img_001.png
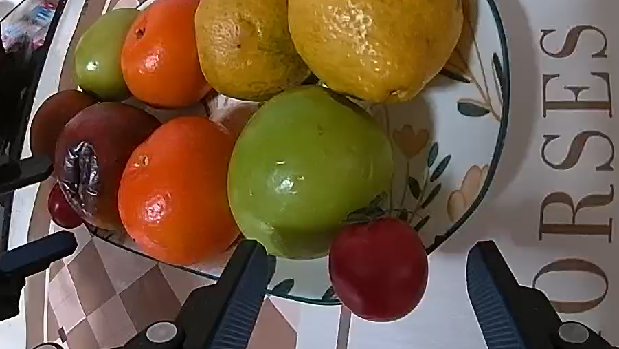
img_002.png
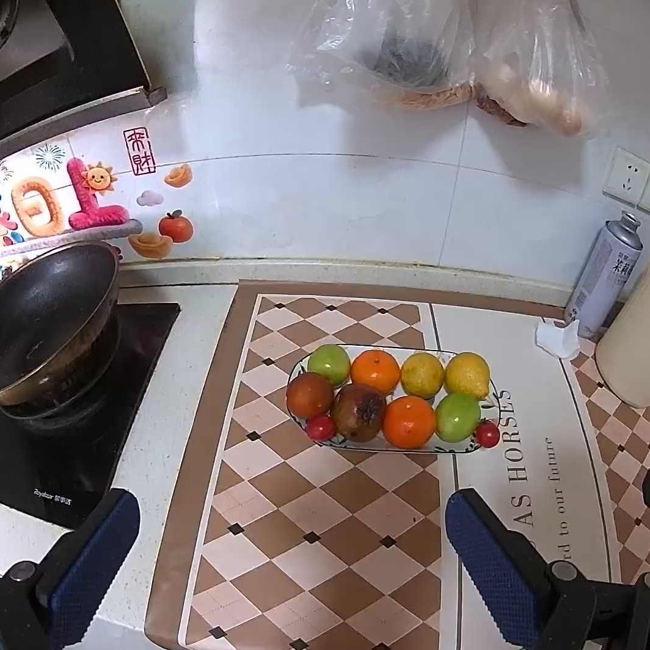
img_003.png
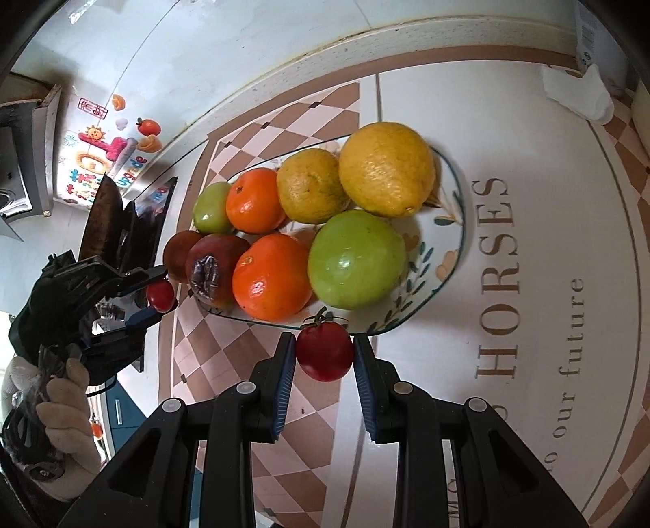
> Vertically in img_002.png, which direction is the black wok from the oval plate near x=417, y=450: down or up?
up
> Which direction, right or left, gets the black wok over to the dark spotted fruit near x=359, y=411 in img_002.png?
right
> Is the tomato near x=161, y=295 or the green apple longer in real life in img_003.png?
the green apple
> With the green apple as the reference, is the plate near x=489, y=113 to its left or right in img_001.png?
right
